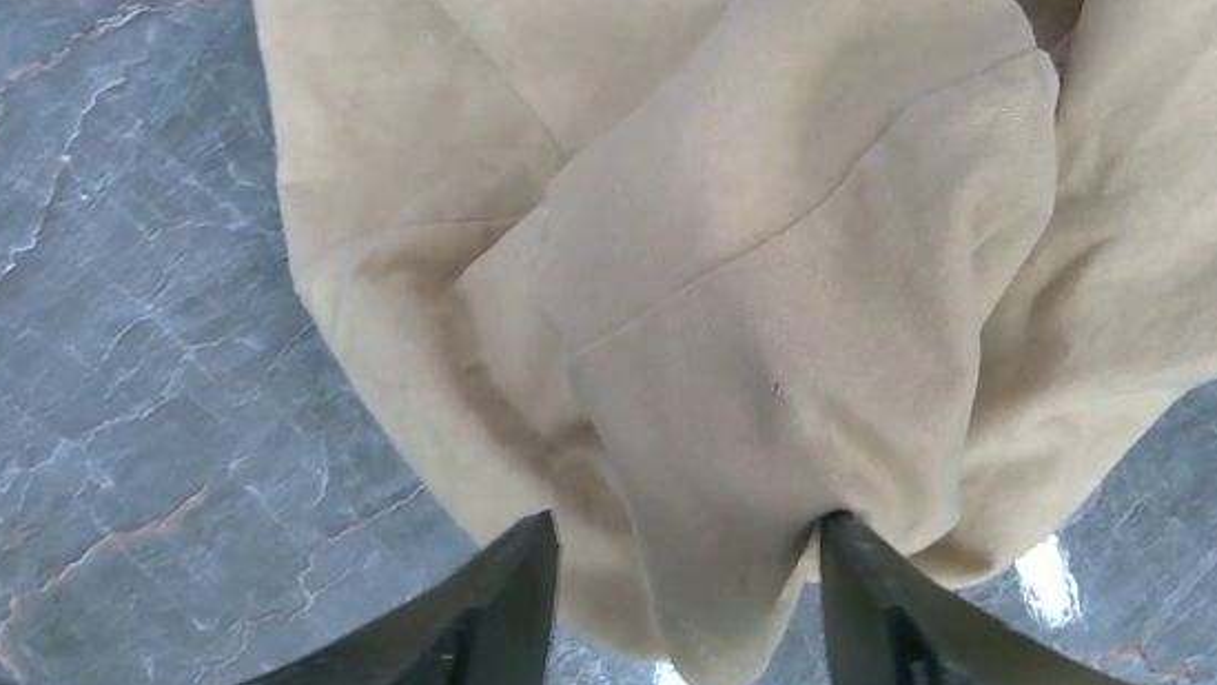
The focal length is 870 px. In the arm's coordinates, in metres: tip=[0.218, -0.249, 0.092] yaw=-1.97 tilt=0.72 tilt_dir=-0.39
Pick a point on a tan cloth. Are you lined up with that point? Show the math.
Tan cloth: pixel (719, 218)
Where the gripper would land if lowered straight down: (686, 529)
Offset right in the picture ≈ 0.006 m
Offset up in the picture ≈ 0.053 m
Picture right, in the arm's axes = (cos(yaw), sin(yaw)) = (cos(-1.97), sin(-1.97)) = (-0.389, -0.921)
Picture up, in the arm's axes = (-sin(yaw), cos(yaw)) = (0.921, -0.389)
Move = offset right × picture right + offset up × picture up = 0.006 × (-0.389, -0.921) + 0.053 × (0.921, -0.389) = (0.046, -0.026) m
New position = tip + move = (0.218, -0.249) + (0.046, -0.026) = (0.264, -0.275) m
Distance to move = √(0.046² + (-0.026)²) = 0.053 m
Lined up (within 0.02 m)? 0.053 ≥ 0.02, so no
